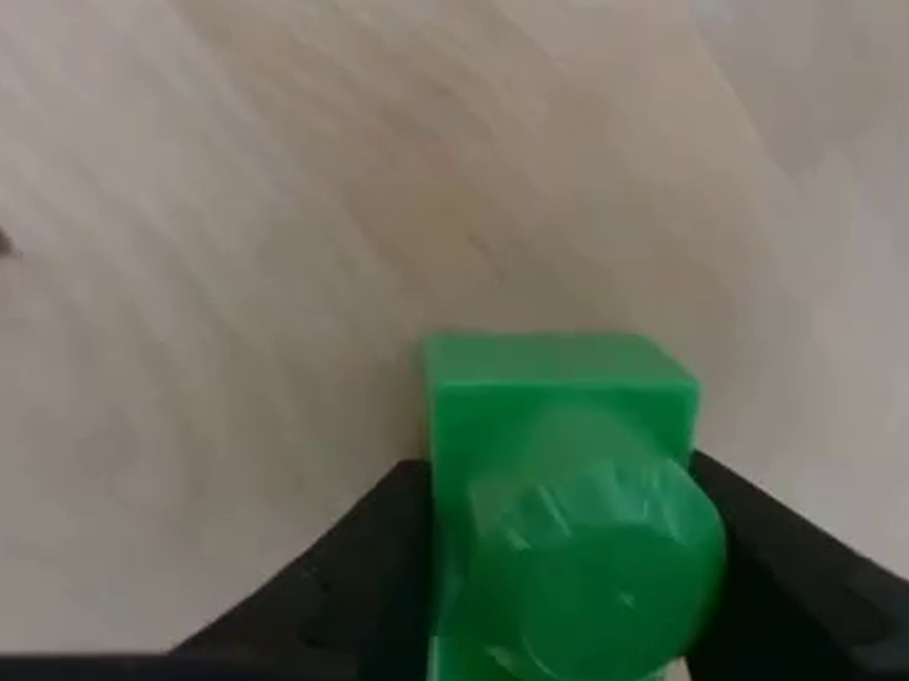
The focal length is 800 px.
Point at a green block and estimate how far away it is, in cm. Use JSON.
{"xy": [561, 523], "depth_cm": 7.4}
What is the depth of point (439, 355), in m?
0.10
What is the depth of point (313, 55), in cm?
9.5
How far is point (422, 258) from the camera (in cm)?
10.4
